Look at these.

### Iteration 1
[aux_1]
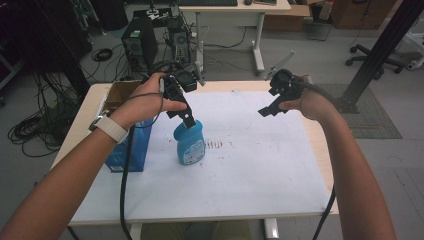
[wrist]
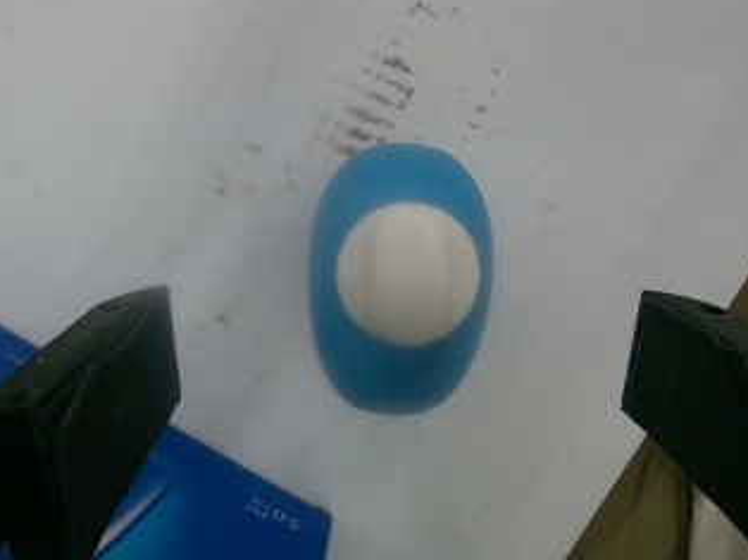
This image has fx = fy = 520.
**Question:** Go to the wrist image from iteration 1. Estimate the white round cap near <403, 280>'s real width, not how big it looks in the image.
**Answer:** 0.032m


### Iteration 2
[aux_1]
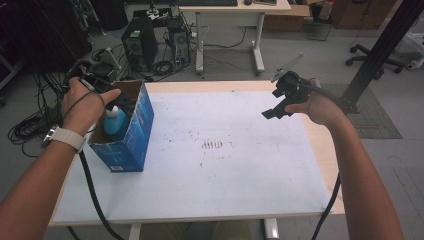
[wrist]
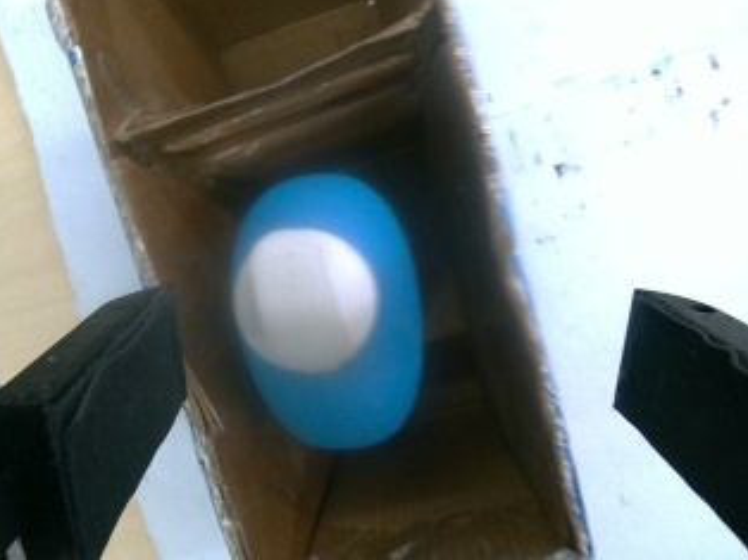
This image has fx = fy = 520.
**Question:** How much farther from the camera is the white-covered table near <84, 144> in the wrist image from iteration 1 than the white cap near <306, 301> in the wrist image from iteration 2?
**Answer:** 0.193m

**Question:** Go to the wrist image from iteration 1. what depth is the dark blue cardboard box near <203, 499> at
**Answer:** 0.271m

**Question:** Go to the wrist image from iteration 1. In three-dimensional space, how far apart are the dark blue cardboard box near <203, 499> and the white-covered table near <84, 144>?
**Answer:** 0.215m

